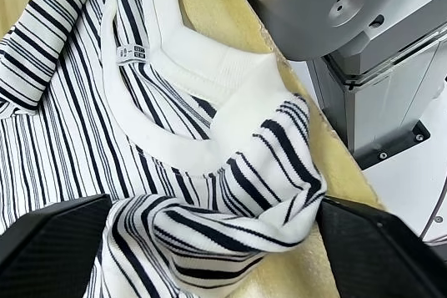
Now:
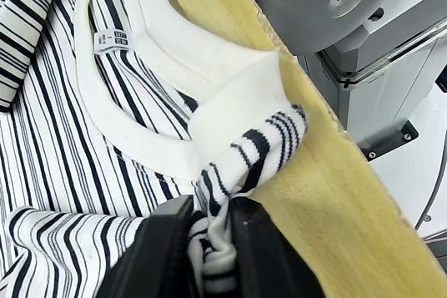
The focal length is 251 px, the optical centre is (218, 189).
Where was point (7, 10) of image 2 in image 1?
[28, 14]
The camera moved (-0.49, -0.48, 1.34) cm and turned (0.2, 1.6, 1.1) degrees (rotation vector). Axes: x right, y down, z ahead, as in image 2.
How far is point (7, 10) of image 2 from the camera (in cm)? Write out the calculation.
In image 1: (28, 14)
Lens distortion: small
Corrected for the turn = (28, 14) rotated by (-0.2, -1.6, -1.1) degrees = (14, 15)
Disparity in x = 14 - 7 = 7 px, too small to triangulate
Estimated depth ≈ 17.6 cm
